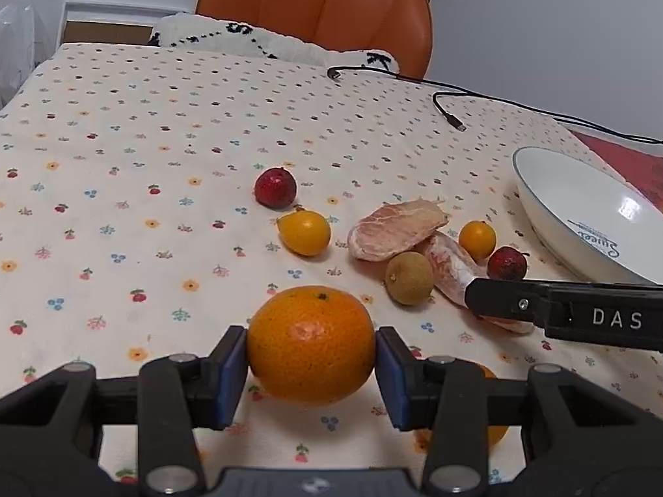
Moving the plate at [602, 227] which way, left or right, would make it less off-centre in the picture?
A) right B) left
B
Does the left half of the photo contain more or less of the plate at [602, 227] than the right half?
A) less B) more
A
